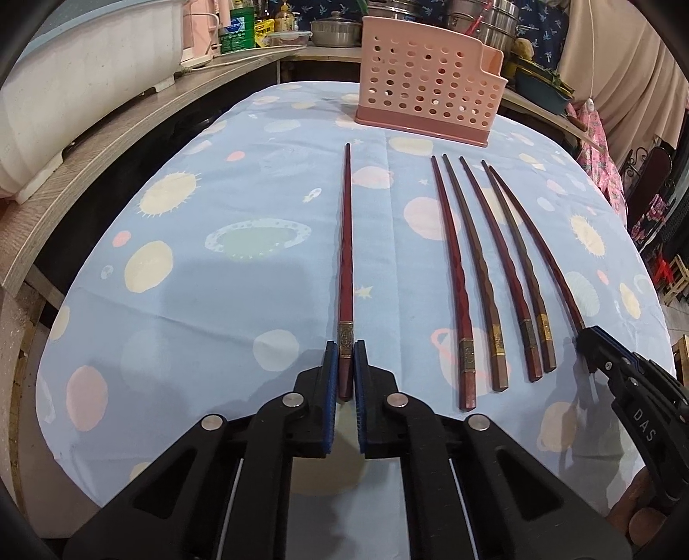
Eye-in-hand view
So how far away from us is the point at x=432, y=246 in this picture?
Answer: 176 mm.
How far does the point at x=312, y=349 lie from the point of view of this shot?
Answer: 131 mm.
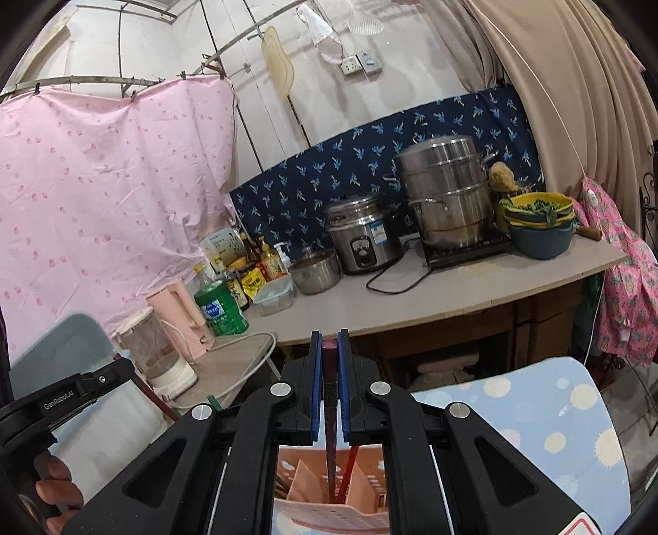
So how far away from us is the point at x=279, y=179 in this picture?
Answer: 1103 mm.
How far does the point at x=515, y=175 lie from the point of view of this shot?
Answer: 741 mm.
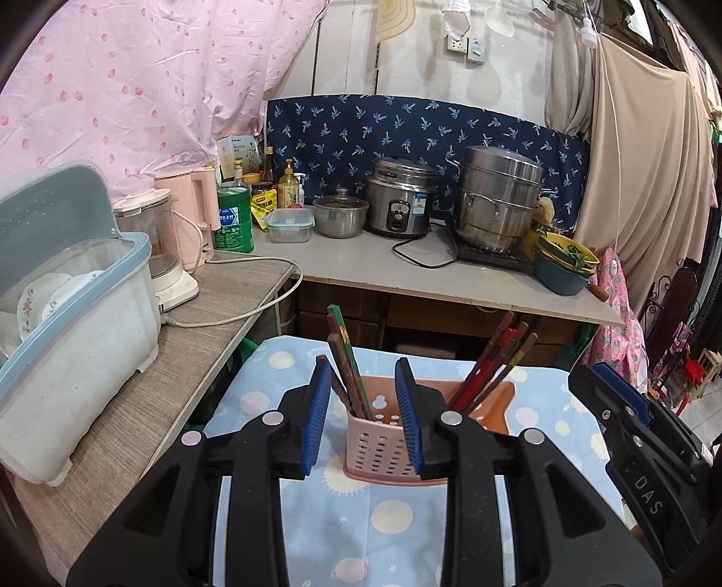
So how far away from us is the point at x=205, y=368 in this picture?
Answer: 357 mm.
How far does the point at x=447, y=213 lie from the point of view of this shot?
Answer: 1132 mm.
